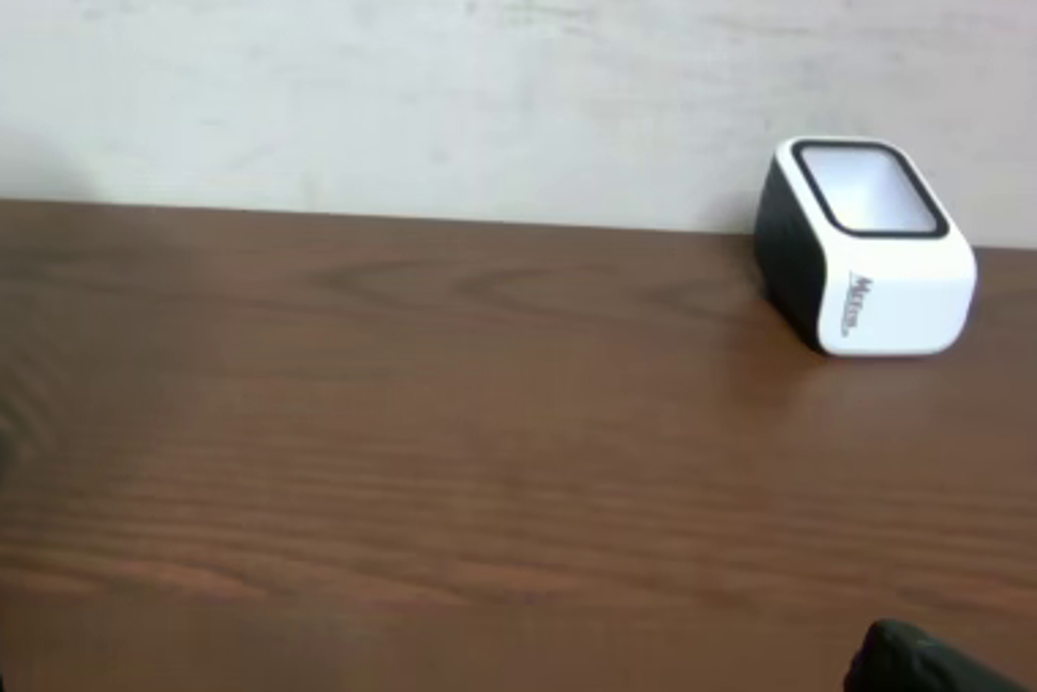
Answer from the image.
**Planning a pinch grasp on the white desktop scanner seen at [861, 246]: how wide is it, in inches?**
4.6 in

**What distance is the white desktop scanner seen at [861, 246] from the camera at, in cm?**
46.7 cm

